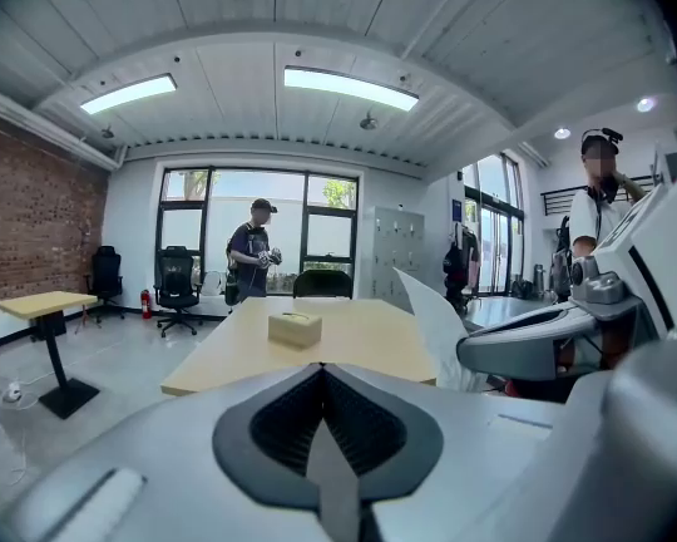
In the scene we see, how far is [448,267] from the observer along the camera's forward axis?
271.3 cm

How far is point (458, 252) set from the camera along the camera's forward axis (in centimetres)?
268.5

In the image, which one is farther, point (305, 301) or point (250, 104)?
point (250, 104)

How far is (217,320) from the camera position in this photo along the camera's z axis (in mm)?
2295

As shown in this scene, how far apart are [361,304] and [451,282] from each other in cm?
229.5

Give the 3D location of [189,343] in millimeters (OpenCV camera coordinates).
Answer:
(-1563, 774, 1586)

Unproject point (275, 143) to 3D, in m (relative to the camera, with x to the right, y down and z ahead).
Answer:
(-0.860, -1.800, 2.271)

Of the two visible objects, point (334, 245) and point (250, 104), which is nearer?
point (250, 104)

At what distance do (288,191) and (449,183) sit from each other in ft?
9.727

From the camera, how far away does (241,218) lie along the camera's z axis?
255.4cm

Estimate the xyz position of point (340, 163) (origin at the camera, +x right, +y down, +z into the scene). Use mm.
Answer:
(47, -1616, 2631)

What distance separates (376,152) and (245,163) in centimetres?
199.6

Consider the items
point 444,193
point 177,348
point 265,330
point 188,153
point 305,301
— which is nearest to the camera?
point 265,330

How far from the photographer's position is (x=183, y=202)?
225.0cm

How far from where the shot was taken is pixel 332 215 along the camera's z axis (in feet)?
9.604

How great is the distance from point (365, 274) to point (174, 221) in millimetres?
2984

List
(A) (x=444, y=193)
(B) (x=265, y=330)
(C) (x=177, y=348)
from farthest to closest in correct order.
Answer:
(A) (x=444, y=193)
(C) (x=177, y=348)
(B) (x=265, y=330)

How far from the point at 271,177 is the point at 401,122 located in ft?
6.492

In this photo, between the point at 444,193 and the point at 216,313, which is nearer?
the point at 216,313

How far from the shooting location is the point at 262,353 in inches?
17.71

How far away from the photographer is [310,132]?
214.7 cm

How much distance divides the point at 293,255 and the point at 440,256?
253.7 centimetres

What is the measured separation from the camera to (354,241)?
9.975 ft
